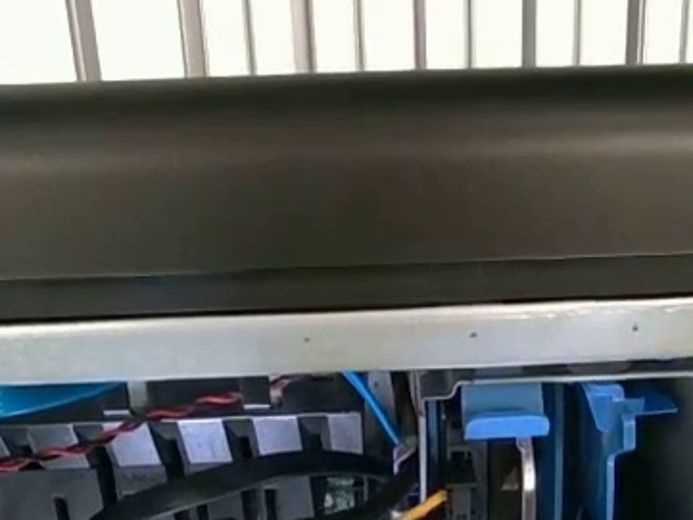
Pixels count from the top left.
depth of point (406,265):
0.125 m
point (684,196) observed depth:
0.120 m
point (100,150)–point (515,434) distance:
0.087 m
